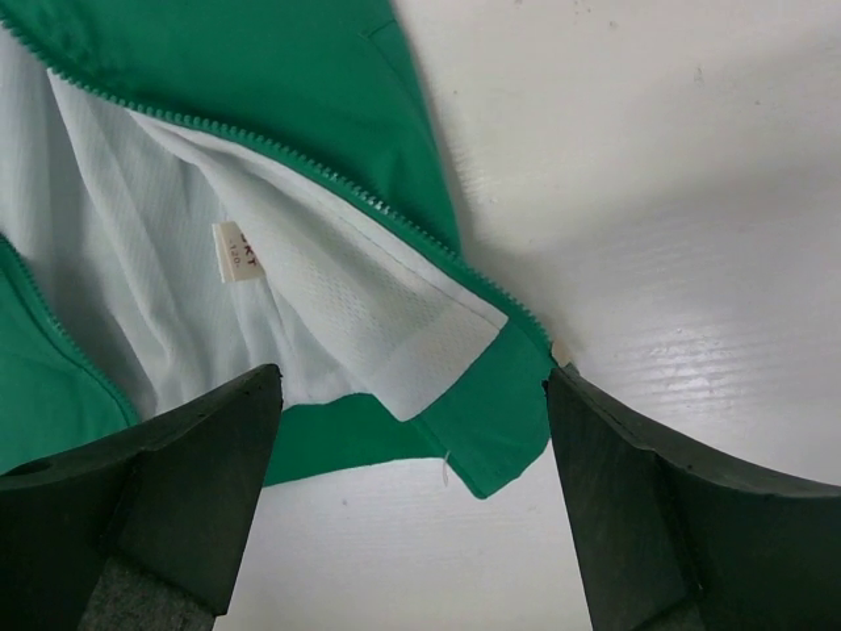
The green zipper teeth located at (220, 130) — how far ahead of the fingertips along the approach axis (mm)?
96 millimeters more.

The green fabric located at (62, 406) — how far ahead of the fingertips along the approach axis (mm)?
57 millimeters more.

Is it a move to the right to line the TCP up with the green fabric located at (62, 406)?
no

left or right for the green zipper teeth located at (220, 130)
That's left.

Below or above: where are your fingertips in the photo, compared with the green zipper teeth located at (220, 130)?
In the photo, the fingertips are below the green zipper teeth located at (220, 130).

